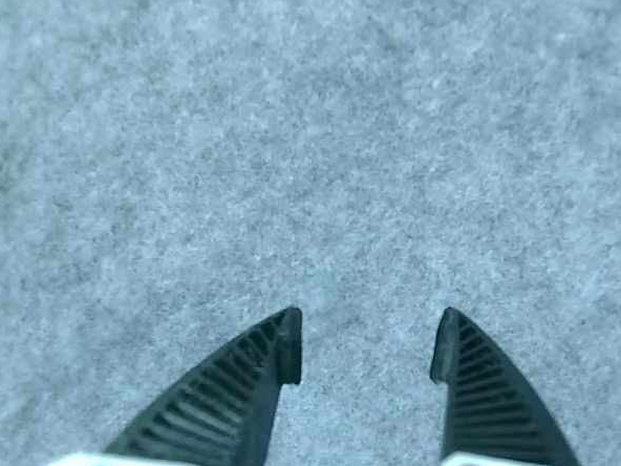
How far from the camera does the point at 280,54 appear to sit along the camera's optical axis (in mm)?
159

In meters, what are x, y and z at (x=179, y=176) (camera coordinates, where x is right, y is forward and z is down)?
(-0.045, 0.168, -0.020)

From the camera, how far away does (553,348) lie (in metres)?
0.160

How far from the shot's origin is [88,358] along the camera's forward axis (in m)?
0.179

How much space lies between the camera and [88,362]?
0.588 feet

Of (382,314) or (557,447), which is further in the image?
(382,314)

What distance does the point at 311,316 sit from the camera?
16.9 centimetres

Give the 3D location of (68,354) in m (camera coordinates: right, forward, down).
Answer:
(-0.089, 0.180, 0.045)

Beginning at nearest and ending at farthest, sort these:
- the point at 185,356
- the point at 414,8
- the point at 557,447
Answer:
the point at 557,447, the point at 414,8, the point at 185,356

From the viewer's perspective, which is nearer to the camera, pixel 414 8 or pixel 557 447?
pixel 557 447

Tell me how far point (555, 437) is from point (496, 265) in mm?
86

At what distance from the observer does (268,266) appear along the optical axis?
168 mm

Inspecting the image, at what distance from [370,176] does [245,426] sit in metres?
0.097

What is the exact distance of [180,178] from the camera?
0.550ft

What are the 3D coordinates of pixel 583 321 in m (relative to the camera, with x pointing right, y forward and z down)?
(0.093, 0.158, 0.030)

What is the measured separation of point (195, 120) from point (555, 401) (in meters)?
0.158

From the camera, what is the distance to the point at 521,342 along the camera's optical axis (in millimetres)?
161

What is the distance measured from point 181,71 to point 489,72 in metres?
0.103

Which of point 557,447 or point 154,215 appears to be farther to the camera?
point 154,215

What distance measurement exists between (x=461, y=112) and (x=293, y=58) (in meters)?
0.059

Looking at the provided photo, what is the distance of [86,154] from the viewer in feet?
0.559

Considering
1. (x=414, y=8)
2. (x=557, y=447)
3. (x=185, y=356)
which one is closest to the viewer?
(x=557, y=447)

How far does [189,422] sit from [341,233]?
0.293 ft
